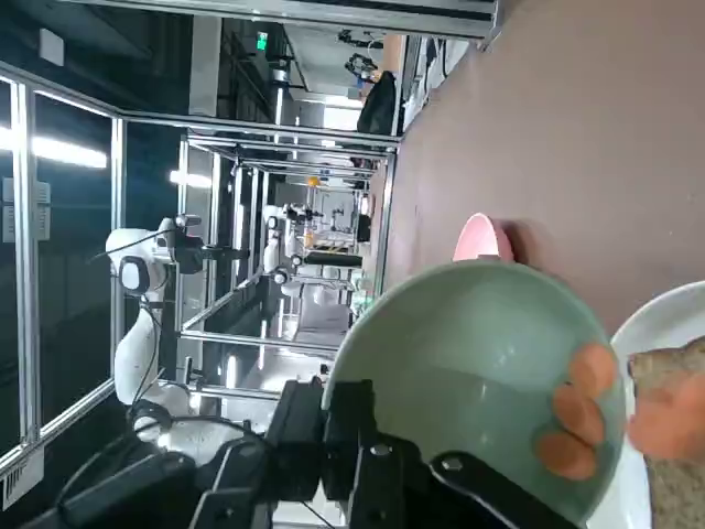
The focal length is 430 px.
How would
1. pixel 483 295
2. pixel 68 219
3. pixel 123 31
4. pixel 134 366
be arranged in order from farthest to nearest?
pixel 123 31, pixel 68 219, pixel 134 366, pixel 483 295

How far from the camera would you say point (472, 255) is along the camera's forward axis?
542 millimetres

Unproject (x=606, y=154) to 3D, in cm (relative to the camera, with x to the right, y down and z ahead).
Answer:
(17.2, -7.8, 29.0)

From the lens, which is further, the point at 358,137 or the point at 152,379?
the point at 358,137

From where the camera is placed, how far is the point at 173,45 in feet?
14.460

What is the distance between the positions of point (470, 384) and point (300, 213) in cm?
334.0

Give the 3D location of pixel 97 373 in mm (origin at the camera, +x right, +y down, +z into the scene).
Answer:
(-2161, 871, 3533)

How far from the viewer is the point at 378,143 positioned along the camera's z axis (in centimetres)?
189.4

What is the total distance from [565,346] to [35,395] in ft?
5.357

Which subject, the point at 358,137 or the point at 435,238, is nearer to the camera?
the point at 435,238

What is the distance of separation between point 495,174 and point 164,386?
1.151 metres

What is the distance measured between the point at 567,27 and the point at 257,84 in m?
5.085

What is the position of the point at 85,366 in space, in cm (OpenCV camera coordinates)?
(-217.2, 78.3, 339.1)

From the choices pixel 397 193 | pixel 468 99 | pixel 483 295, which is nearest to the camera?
pixel 483 295

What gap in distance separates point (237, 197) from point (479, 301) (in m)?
4.400

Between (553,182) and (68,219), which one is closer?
(553,182)

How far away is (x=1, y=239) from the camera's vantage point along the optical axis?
2613 mm

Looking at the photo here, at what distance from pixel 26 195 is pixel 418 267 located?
1.147 meters

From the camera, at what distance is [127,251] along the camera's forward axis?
1.114 meters

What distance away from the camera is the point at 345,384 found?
0.140 metres

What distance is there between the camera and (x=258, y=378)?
4617 millimetres

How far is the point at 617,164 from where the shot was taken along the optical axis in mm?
278

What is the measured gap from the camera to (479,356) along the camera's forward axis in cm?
17.5
